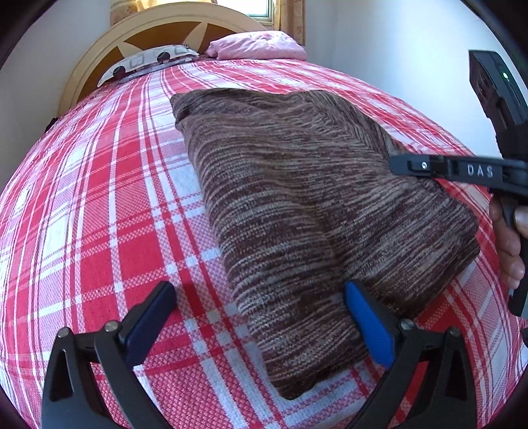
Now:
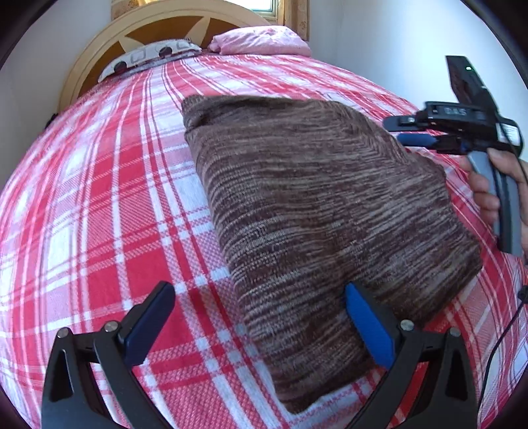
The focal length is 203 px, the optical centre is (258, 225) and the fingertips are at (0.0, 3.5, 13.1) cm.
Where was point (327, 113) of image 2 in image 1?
[313, 104]
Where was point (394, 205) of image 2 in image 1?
[381, 189]
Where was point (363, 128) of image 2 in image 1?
[352, 120]
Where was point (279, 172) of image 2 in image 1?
[268, 154]
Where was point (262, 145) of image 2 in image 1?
[250, 133]
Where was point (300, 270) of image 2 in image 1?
[290, 242]
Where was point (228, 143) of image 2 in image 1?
[216, 128]
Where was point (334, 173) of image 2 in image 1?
[323, 158]
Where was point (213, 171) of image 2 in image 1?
[203, 153]
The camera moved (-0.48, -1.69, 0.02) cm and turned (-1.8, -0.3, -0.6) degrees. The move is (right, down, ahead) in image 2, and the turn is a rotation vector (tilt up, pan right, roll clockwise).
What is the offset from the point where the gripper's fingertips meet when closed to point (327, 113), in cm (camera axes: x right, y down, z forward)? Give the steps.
Match in image 1: (313, 104)
Lens distortion: too large to triangulate
Depth ≈ 18.8 cm
Right of the camera ≈ 7.5 cm
Down from the camera ≈ -12.3 cm
From the fingertips = (right, down, depth) - fingertips = (7.5, -12.3, 18.8) - (0.0, 3.5, 13.1) = (7.5, -15.8, 5.7) cm
Between the fingers? no
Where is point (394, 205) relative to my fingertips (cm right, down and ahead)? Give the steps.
Match in image 1: (381, 189)
Lens distortion: too large to triangulate
Depth ≈ 12.7 cm
Right of the camera ≈ 10.2 cm
Down from the camera ≈ -1.5 cm
From the fingertips = (right, down, depth) - fingertips = (10.2, -1.5, 12.7) - (0.0, 3.5, 13.1) = (10.2, -5.0, -0.4) cm
Between the fingers? no
